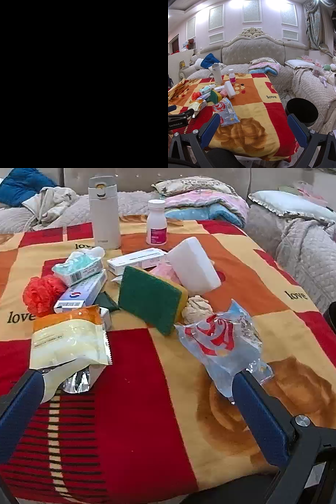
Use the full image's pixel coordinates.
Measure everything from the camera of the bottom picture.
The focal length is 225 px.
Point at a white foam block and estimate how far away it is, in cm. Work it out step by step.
Location: (196, 266)
Endpoints: (178, 244), (208, 292)
Size in the image = √((208 - 178)² + (292 - 244)²) = 57 px
True size ≈ 8.7 cm
Depth = focal length · true size / size in the image = 225 · 8.7 / 57 = 34.3 cm
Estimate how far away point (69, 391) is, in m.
0.234
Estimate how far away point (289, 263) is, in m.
1.068
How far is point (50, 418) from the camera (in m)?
0.215
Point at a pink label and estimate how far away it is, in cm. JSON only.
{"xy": [158, 235], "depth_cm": 50.6}
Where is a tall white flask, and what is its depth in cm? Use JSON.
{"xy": [102, 214], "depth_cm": 45.1}
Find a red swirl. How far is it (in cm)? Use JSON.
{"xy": [221, 343], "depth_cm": 22.7}
